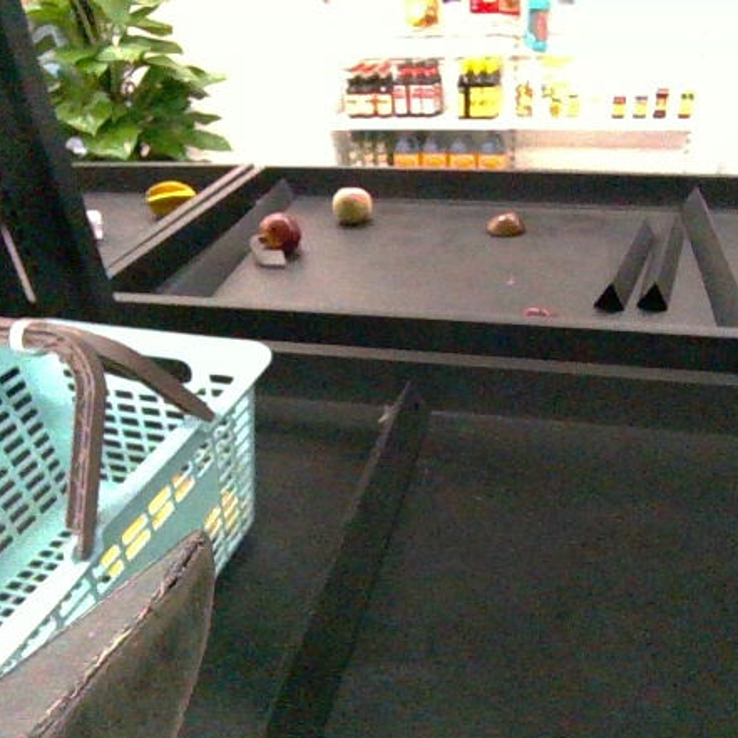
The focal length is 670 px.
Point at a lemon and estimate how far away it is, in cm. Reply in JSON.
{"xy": [166, 196], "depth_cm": 151.0}
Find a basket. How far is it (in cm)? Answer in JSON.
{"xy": [32, 511], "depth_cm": 64.5}
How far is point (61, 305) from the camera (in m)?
0.922
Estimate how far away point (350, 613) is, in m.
0.561
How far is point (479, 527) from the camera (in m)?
0.664
